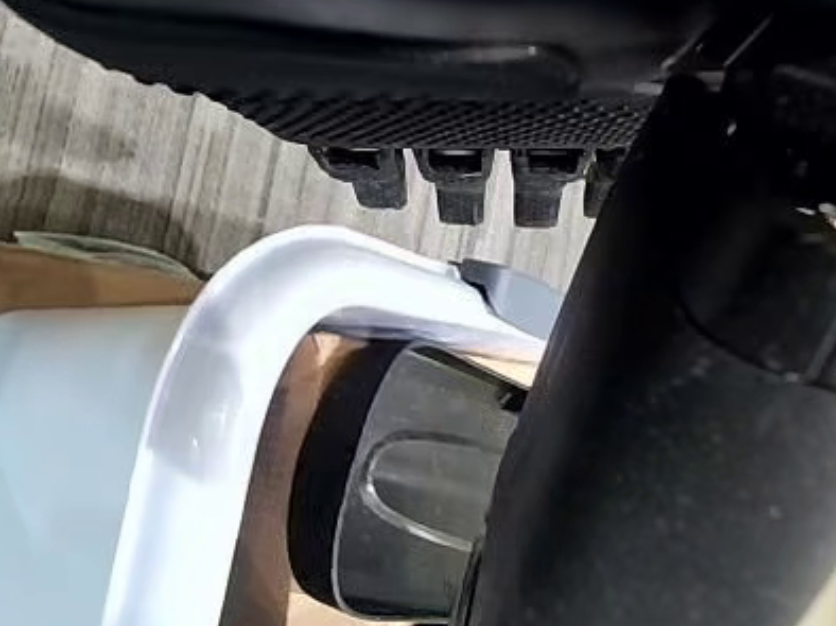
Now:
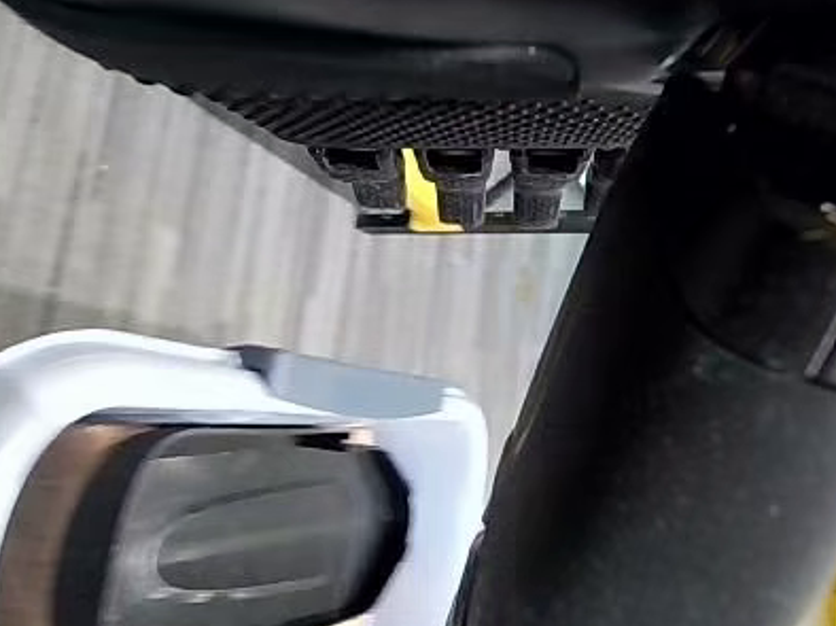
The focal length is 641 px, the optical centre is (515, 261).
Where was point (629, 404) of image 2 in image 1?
on the gripper
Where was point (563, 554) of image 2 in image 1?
on the gripper
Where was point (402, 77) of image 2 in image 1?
on the gripper
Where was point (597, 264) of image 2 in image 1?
on the gripper
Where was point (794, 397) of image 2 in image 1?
on the gripper
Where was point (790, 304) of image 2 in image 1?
on the gripper
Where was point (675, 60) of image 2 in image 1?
on the gripper
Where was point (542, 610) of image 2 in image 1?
on the gripper
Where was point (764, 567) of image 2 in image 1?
on the gripper
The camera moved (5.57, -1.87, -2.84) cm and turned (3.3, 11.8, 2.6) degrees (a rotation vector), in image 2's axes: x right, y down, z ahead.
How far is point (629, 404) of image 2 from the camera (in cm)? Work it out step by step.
In image 1: it moves with the camera, so can't triangulate
Estimated depth ≈ 7.2 cm
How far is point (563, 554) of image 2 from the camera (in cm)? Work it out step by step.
In image 1: it moves with the camera, so can't triangulate
Estimated depth ≈ 8.0 cm
